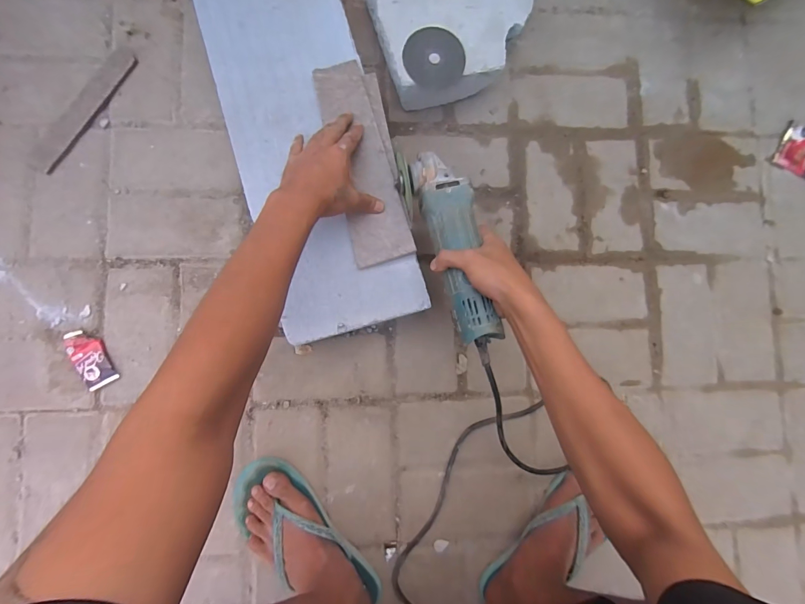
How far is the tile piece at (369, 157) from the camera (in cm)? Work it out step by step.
Edges: (329, 67), (387, 262)
Physical size: about 27.0 cm
Size in the image = sqrt((387 - 329)^2 + (262 - 67)^2) = 203 px
Focal length: about 360 px
Depth = focal length * physical size / size in the image = 360 * 27.0 / 203 = 47.9 cm
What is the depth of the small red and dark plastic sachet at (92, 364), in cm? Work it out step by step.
Edges: (75, 330), (104, 386)
Physical size: about 9.1 cm
Size in the image = sqrt((104 - 75)^2 + (386 - 330)^2) = 63 px
Depth = focal length * physical size / size in the image = 360 * 9.1 / 63 = 52.0 cm
